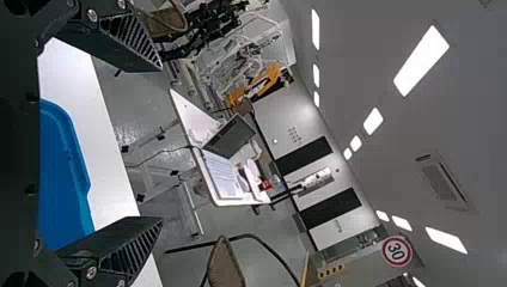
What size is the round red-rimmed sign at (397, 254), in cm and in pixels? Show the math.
True size: about 47.4 cm
Opposite edges: (397, 236), (397, 266)
Apparent size = 266 - 236 = 30 px
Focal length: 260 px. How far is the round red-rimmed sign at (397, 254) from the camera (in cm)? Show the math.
Distance = focal length * true size / apparent size = 260 * 47.4 / 30 = 410.8 cm
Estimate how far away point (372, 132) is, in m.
5.56
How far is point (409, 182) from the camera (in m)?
4.93
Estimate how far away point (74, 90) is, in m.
0.49
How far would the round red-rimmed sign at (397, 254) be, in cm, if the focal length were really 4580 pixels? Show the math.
Distance = focal length * true size / apparent size = 4580 * 47.4 / 30 = 7236.4 cm
